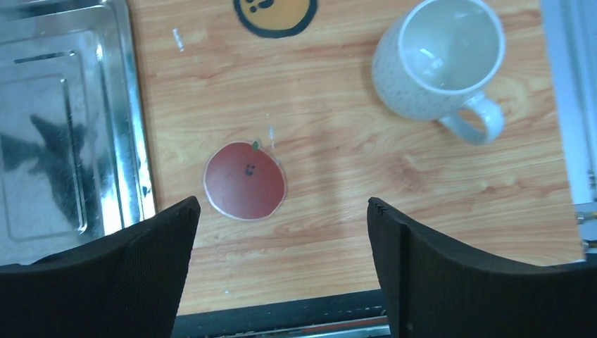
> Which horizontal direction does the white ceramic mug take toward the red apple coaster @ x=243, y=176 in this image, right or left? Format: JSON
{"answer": "left"}
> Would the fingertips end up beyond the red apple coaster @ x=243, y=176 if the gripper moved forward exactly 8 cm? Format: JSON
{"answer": false}
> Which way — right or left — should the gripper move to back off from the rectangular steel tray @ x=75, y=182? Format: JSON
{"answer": "right"}
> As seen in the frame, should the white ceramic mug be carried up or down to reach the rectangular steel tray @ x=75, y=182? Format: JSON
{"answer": "down"}
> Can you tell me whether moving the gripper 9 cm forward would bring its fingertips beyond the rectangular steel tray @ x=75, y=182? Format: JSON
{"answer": false}
